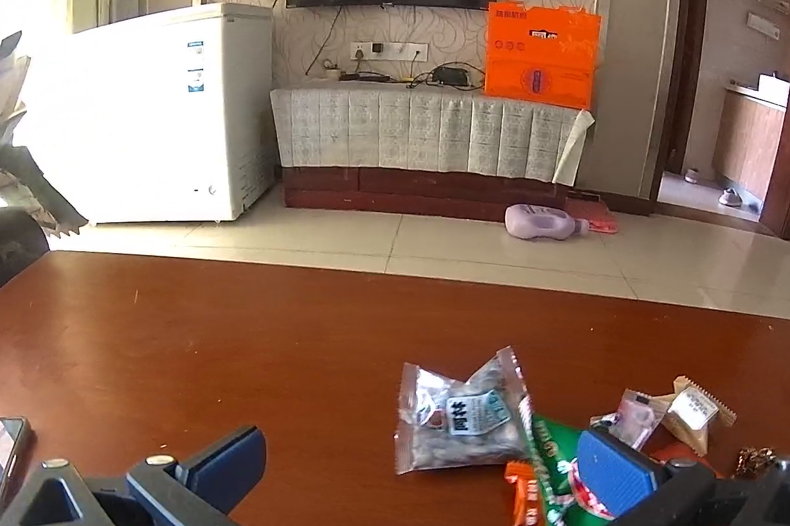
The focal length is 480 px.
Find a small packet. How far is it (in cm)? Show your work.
Location: (450, 422)
Edge pixels: (398, 416), (519, 403)
Size in pixels = √((519 - 398)² + (416 - 403)²) = 122 px
True size ≈ 8.2 cm
Distance = focal length · true size / size in pixels = 480 · 8.2 / 122 = 32.3 cm
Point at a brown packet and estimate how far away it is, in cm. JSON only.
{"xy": [689, 416], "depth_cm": 30.9}
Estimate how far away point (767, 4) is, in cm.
233.6
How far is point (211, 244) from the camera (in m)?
1.66
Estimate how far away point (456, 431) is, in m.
0.31
